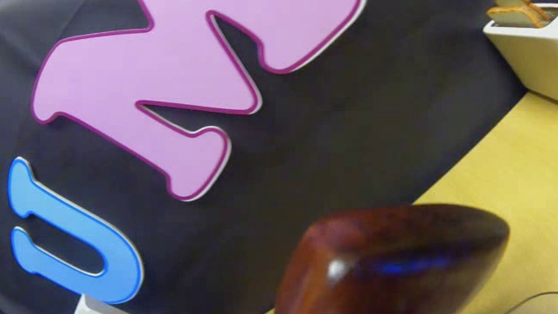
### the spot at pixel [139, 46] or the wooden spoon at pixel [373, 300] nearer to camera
the wooden spoon at pixel [373, 300]

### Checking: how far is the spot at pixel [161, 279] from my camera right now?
434mm

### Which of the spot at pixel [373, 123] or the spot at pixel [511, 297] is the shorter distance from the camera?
the spot at pixel [511, 297]

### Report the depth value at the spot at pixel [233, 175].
364mm

